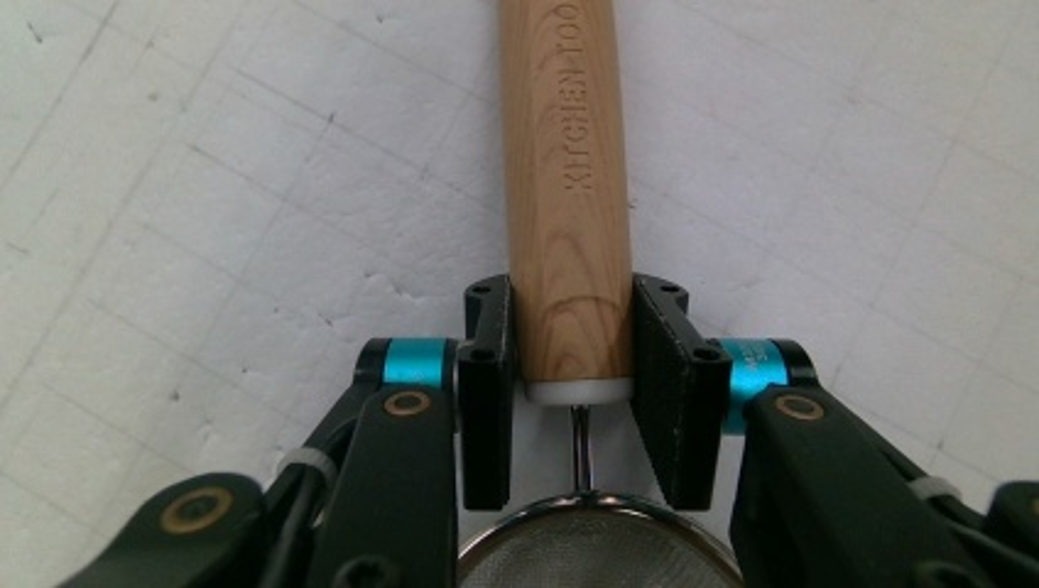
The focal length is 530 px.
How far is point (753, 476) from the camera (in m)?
0.068
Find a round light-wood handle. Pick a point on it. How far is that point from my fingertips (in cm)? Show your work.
Where the fingertips would meet: at (564, 329), depth ≈ 11.4 cm
Round light-wood handle: at (564, 184), depth ≈ 8.5 cm
Forward = object depth − fingertip depth = 8.5 − 11.4 = -2.9 cm
Right of the fingertips ≈ -0.2 cm
Down from the fingertips ≈ -2.5 cm
Straight-line distance = √(forward² + right² + down²) = √((-2.9)² + (-0.2)² + (-2.5)²) = 3.8 cm
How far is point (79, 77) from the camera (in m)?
0.116
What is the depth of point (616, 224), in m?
0.086
